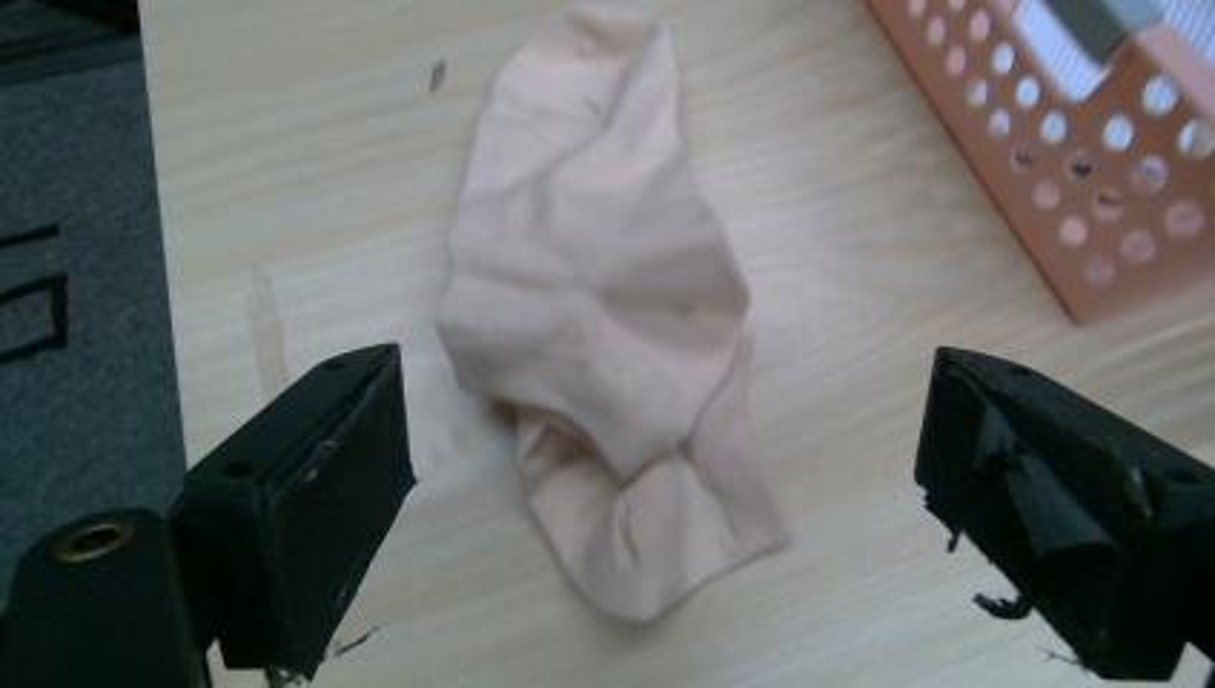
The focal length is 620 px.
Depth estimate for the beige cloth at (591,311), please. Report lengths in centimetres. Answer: Somewhere near 17.5 cm.
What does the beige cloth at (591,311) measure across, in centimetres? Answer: About 8.5 cm, judging by the image.
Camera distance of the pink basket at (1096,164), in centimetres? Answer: I'd say 18.6 cm.
